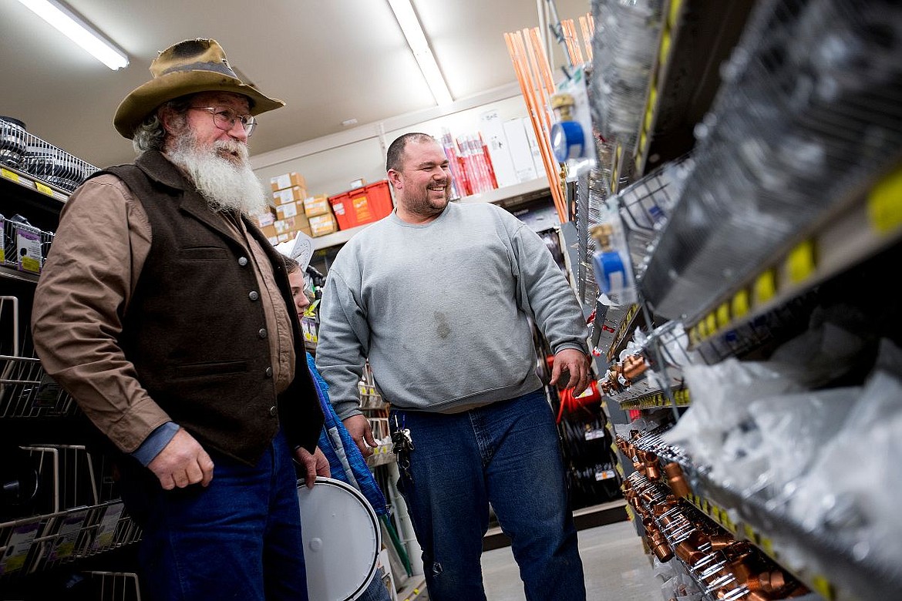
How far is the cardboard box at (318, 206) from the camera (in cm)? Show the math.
Opposite edges: (304, 209), (329, 203)
Actual size ≈ 20.2 cm
Size in the image = √((329 − 304)² + (209 − 203)²) = 26 px
Focal length ≈ 710 px
Depth = focal length × actual size / size in the image = 710 × 20.2 / 26 = 551.6 cm
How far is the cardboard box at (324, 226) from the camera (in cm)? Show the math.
Opposite edges: (309, 228), (336, 221)
Actual size ≈ 20.7 cm
Size in the image = √((336 − 309)² + (228 − 221)²) = 28 px
Depth = focal length × actual size / size in the image = 710 × 20.7 / 28 = 524.9 cm
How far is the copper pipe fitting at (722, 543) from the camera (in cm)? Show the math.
Opposite edges: (710, 543), (737, 541)
Actual size ≈ 6.1 cm
Size in the image = √((737 − 710)² + (543 − 541)²) = 27 px
Depth = focal length × actual size / size in the image = 710 × 6.1 / 27 = 160.4 cm
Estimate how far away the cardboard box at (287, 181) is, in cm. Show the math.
Opposite edges: (270, 183), (304, 179)
Actual size ≈ 27.5 cm
Size in the image = √((304 − 270)² + (183 − 179)²) = 34 px
Depth = focal length × actual size / size in the image = 710 × 27.5 / 34 = 574.3 cm
